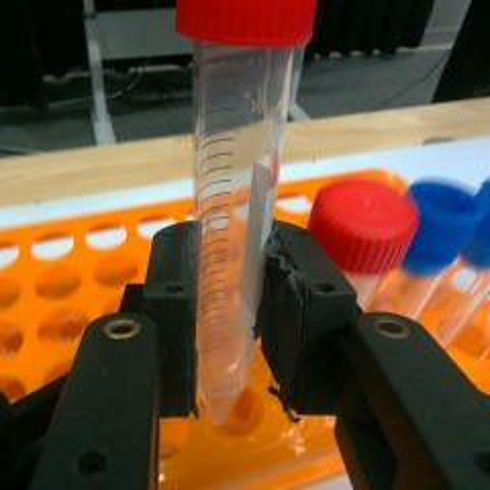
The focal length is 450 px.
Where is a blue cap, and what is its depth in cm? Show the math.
Position in the image: (450, 209)
Opposite edges: (441, 270), (448, 185)
Apparent span = sqrt((448 - 441)**2 + (270 - 185)**2) = 85 px
Physical span ~ 2.0 cm
Distance = focal length * physical span / apparent span = 450 * 2.0 / 85 = 10.6 cm
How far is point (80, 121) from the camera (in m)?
1.70
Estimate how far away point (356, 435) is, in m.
0.07
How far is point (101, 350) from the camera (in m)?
0.07
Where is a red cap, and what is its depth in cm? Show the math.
Position in the image: (237, 23)
Opposite edges: (176, 23), (313, 23)
Apparent span = 313 - 176 = 137 px
Physical span ~ 1.9 cm
Distance = focal length * physical span / apparent span = 450 * 1.9 / 137 = 6.2 cm
